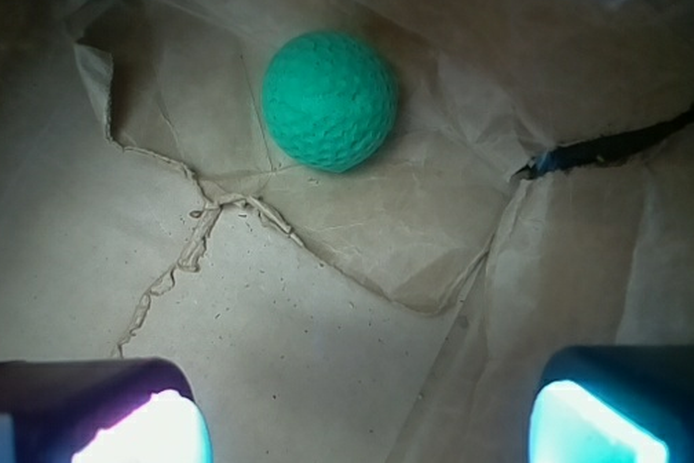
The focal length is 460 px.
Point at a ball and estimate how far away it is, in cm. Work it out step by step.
Location: (329, 101)
Edges: (263, 77), (394, 124)
Apparent size = sqrt((394 - 263)**2 + (124 - 77)**2) = 139 px
Actual size ~ 3.9 cm
Depth = focal length * actual size / apparent size = 460 * 3.9 / 139 = 12.9 cm
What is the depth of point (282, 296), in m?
0.147
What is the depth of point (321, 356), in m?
0.143
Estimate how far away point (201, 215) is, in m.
0.150
